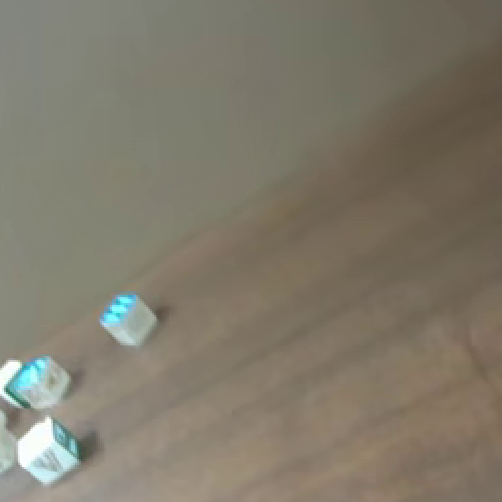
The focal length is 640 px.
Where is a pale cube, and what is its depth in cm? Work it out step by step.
Position in the image: (50, 457)
Edges: (28, 432), (67, 471)
Size in pixels = sqrt((67 - 28)**2 + (471 - 432)**2) = 55 px
True size ~ 3.9 cm
Depth = focal length * true size / size in pixels = 640 * 3.9 / 55 = 45.4 cm
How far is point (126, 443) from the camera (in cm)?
43.6
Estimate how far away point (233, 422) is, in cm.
38.5
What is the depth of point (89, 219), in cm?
62.4
